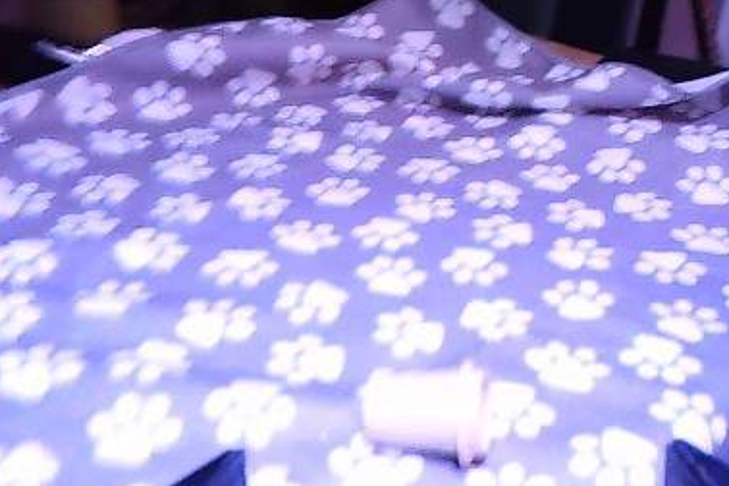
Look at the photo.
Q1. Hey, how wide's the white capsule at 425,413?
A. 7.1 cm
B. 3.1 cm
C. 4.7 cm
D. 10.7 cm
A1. B. 3.1 cm

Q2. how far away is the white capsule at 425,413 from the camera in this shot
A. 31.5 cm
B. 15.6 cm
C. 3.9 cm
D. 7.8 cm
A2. A. 31.5 cm

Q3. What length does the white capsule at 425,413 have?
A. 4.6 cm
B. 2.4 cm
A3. A. 4.6 cm

